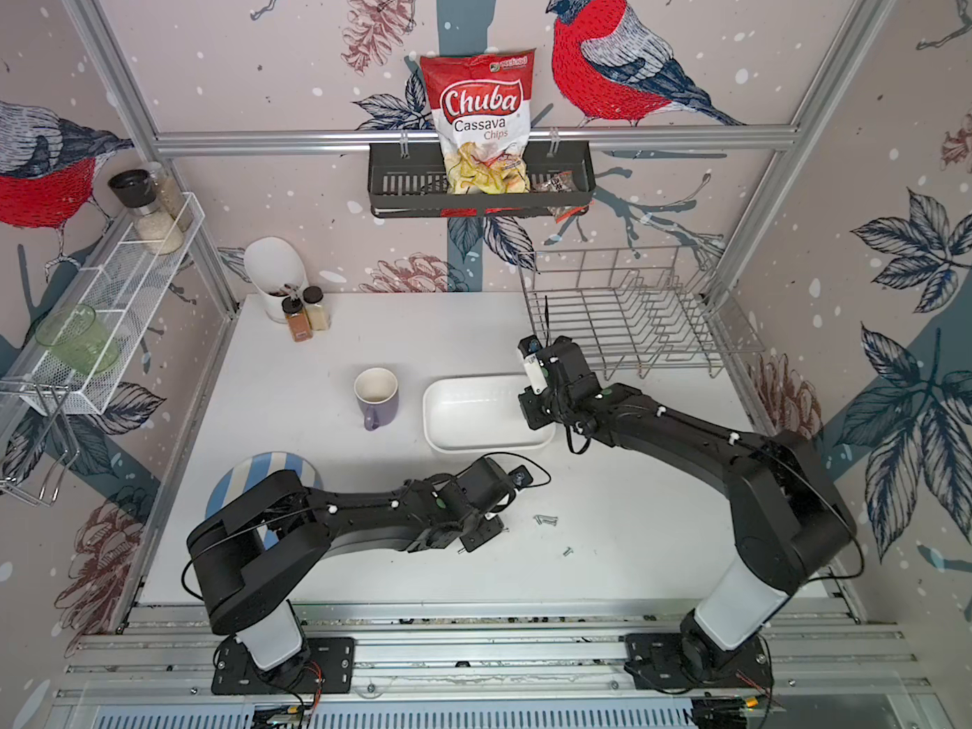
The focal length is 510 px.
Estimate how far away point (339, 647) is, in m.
0.760
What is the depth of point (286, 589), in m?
0.462
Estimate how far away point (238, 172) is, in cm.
102.6
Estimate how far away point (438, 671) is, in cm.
75.3
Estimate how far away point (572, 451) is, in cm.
79.2
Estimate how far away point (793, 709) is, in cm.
71.0
